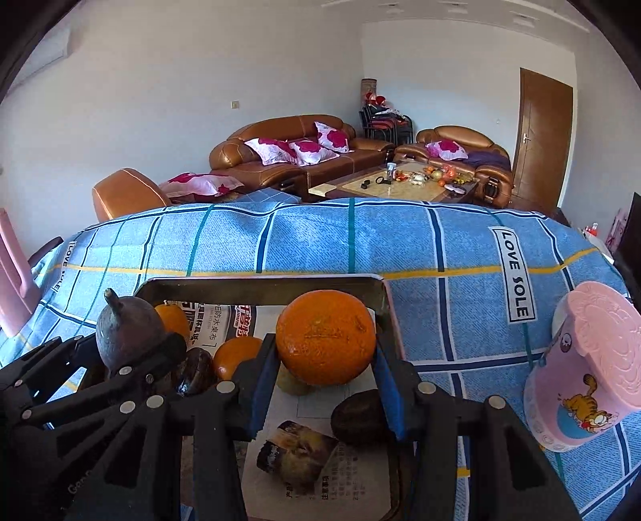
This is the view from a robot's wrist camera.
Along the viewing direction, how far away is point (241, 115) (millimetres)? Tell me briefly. I'd estimate 2136 millimetres.
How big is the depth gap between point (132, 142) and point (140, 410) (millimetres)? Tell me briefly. Around 1359 millimetres deeper.
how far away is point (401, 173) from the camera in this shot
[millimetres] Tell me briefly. Somewhere near 1575 millimetres.
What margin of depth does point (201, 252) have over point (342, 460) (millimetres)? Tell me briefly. Around 116 millimetres deeper.
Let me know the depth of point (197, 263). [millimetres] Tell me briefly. It's roughly 221 millimetres from the lens.
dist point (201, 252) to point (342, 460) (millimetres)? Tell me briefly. Looks like 217 millimetres.
